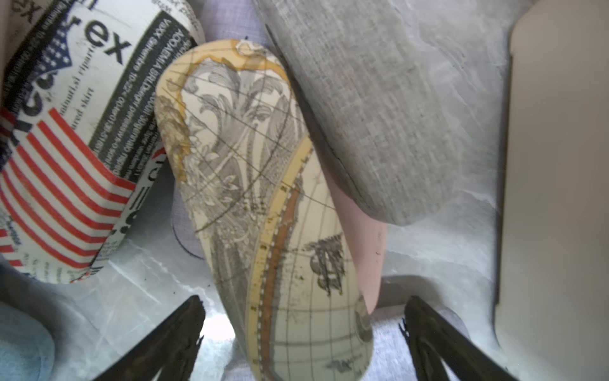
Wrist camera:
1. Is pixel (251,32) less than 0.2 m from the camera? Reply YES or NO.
YES.
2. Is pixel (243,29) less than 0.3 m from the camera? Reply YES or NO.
YES.
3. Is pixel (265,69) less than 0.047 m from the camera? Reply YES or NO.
NO.
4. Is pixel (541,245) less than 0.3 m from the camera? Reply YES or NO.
YES.
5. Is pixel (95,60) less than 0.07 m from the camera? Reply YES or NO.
NO.
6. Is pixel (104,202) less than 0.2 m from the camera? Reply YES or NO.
YES.
